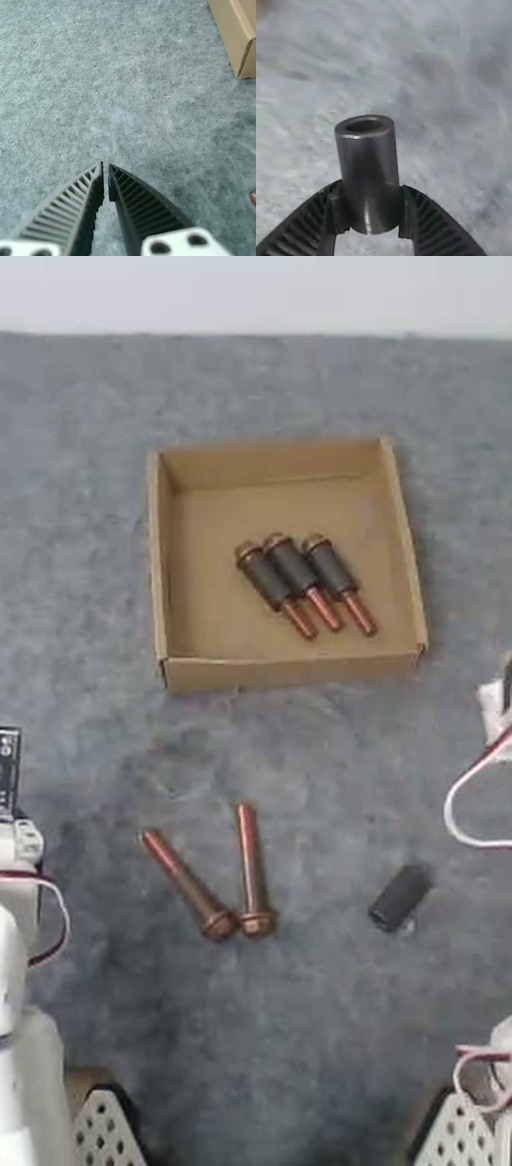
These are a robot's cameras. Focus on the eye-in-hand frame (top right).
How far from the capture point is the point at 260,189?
15.5 cm

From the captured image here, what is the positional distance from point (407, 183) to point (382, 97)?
0.130ft

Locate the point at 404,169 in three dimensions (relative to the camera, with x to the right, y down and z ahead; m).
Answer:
(0.009, 0.018, 0.152)

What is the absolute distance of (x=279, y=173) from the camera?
15.3cm

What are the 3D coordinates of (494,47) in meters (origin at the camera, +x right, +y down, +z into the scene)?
(0.046, -0.034, 0.144)

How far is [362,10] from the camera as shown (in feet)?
0.47

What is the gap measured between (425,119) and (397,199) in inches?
1.76

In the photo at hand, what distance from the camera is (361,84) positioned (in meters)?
0.15

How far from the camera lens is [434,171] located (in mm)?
152

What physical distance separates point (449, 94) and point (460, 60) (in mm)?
15

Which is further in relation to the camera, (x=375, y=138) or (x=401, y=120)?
(x=401, y=120)

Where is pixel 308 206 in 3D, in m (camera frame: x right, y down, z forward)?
(-0.024, 0.025, 0.109)

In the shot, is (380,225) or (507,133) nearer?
(380,225)

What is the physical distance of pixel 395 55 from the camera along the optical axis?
5.68 inches

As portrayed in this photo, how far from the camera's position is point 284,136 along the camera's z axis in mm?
150

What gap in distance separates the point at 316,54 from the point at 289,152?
0.04 meters

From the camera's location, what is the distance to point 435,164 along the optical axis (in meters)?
0.15

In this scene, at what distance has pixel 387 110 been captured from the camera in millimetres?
147

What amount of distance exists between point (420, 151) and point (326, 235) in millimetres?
64

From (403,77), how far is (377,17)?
2.7 centimetres

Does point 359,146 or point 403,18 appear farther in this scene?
point 403,18
